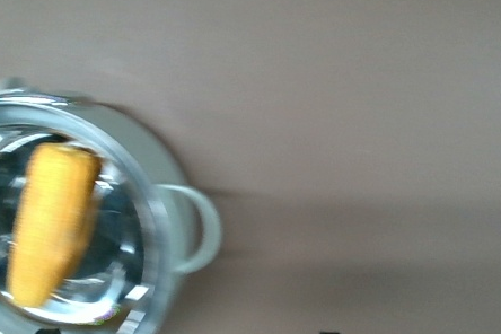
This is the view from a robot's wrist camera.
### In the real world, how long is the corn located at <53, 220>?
roughly 14.7 centimetres

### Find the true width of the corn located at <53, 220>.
roughly 6.6 centimetres

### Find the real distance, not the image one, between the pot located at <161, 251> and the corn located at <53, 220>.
roughly 10.7 centimetres

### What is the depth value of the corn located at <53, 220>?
roughly 36.8 centimetres

